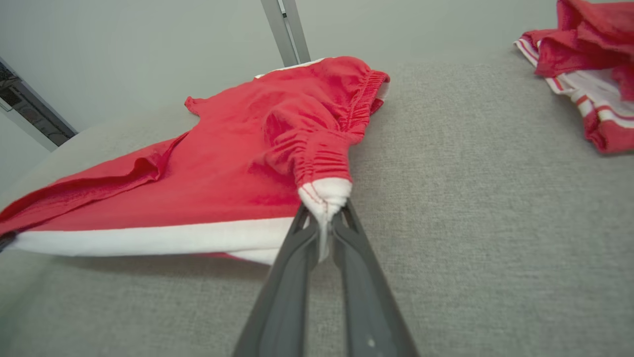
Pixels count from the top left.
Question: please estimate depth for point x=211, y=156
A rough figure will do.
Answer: The camera sees point x=211, y=156 at a depth of 23 cm.

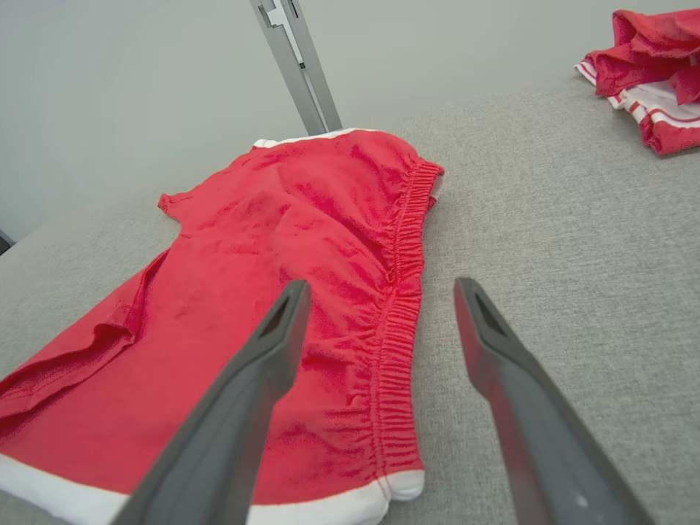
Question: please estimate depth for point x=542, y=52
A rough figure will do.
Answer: The camera sees point x=542, y=52 at a depth of 64 cm.

